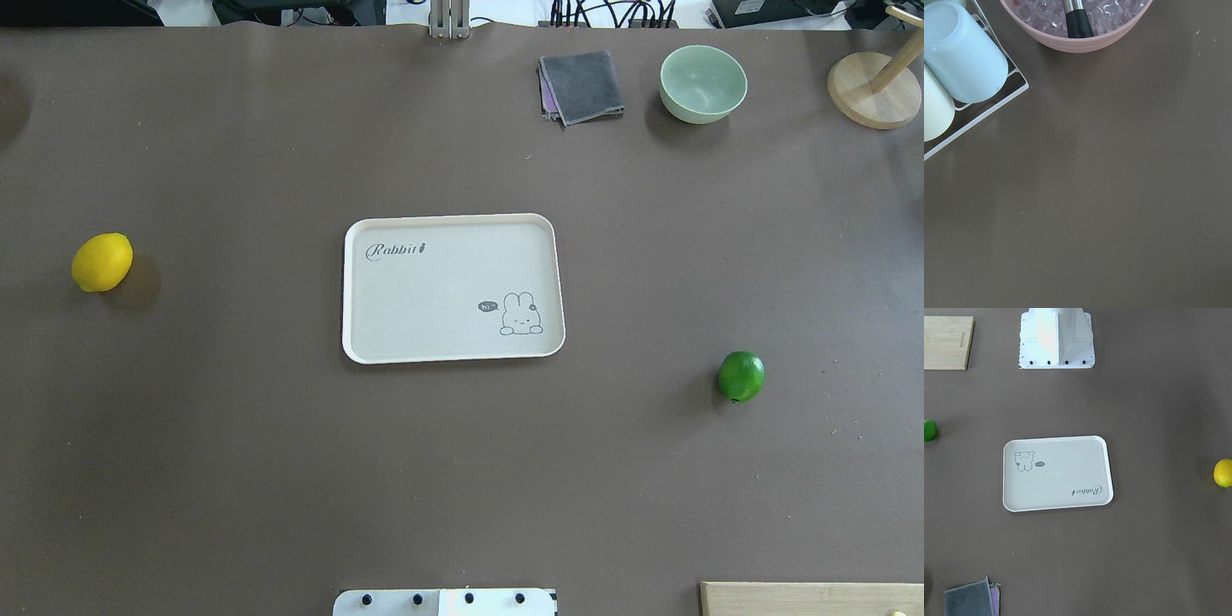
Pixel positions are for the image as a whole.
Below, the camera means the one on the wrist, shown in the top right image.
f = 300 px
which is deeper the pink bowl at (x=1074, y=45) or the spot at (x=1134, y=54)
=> The spot at (x=1134, y=54).
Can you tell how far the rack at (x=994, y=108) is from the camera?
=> 40.8 cm.
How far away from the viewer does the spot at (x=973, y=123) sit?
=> 40.4 cm.
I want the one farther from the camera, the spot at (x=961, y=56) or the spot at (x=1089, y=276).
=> The spot at (x=1089, y=276).
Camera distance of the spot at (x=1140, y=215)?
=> 38.8 cm.
